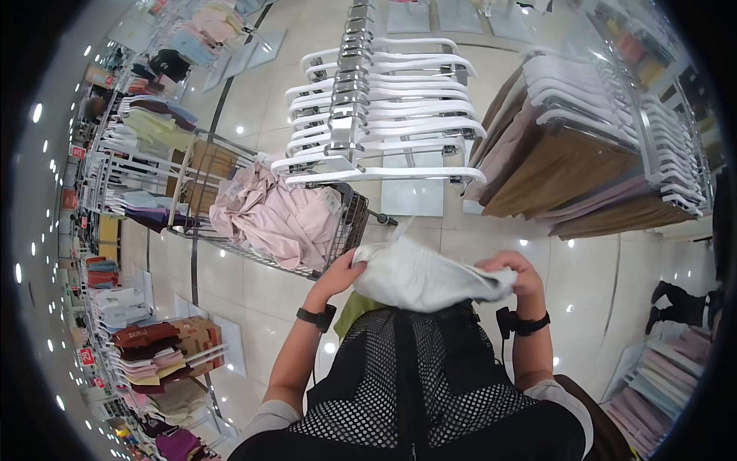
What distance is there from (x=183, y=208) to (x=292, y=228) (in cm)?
105.9

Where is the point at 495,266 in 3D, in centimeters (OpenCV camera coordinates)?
(17.9, 5.9, 31.0)

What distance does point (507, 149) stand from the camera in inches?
21.32

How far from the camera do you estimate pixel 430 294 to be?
38.0cm

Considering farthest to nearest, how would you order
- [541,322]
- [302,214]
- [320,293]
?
[302,214] > [320,293] > [541,322]

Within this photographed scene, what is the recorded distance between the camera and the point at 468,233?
1.545 meters

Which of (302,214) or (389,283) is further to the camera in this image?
(302,214)

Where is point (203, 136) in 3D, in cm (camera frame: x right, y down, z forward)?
(-127.4, -67.4, 135.3)

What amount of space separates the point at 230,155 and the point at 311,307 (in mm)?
877

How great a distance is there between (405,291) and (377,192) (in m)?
1.179

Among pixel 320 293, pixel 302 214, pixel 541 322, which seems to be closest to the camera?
pixel 541 322

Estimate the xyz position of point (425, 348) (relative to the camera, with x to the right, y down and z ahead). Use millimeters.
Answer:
(84, 194, 333)

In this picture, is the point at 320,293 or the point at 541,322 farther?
the point at 320,293

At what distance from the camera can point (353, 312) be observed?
65.3 cm

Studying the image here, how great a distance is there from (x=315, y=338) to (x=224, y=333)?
1.991 meters

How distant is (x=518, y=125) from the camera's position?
0.422 meters

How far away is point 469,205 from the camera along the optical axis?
1.418m

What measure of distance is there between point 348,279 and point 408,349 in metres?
0.244

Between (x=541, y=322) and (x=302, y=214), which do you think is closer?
(x=541, y=322)

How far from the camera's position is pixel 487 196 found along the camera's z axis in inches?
38.93

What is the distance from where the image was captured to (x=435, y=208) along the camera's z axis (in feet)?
4.764

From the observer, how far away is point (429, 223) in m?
1.477

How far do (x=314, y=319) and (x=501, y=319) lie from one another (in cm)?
39.6
